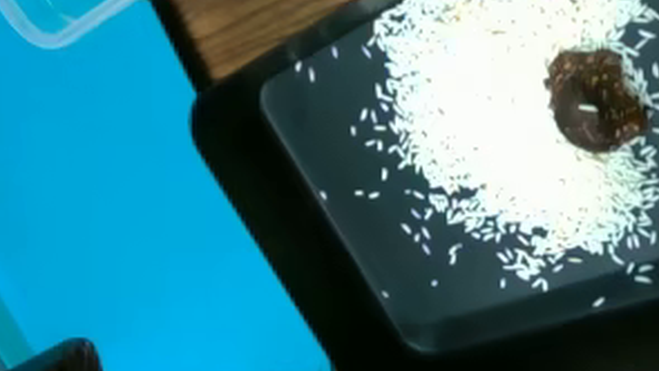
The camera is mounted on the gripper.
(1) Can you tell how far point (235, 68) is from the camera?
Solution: 37.7 centimeters
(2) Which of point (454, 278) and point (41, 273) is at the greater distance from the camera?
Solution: Point (41, 273)
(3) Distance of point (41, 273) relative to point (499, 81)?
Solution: 38.0 centimeters
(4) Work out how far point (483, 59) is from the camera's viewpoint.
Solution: 29.5 centimeters
